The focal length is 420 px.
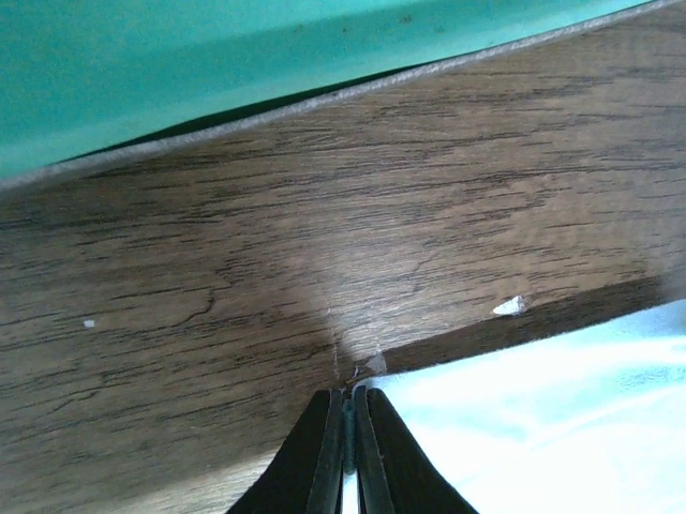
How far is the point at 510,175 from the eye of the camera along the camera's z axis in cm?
9.8

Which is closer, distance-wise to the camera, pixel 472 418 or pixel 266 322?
pixel 266 322

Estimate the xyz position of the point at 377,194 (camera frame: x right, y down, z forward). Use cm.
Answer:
(0.6, -1.4, 9.0)

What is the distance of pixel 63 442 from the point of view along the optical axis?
0.268 ft

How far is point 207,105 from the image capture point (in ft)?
0.233

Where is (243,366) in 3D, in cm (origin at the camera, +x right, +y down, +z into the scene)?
(-2.2, 2.3, 8.9)

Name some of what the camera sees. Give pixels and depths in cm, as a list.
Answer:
- cloth [536,412]: 11.8 cm

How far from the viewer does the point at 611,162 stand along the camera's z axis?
0.347 ft

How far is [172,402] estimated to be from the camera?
86 millimetres

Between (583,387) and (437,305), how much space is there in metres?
0.058

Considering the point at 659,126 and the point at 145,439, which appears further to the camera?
the point at 659,126

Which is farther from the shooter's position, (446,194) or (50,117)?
(446,194)

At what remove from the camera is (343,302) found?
9.3cm

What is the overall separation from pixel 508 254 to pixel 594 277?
3.0 centimetres

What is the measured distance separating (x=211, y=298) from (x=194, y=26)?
0.162 ft

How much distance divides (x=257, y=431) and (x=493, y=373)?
0.201ft

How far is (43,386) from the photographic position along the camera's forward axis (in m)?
0.078

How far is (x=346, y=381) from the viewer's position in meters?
0.097
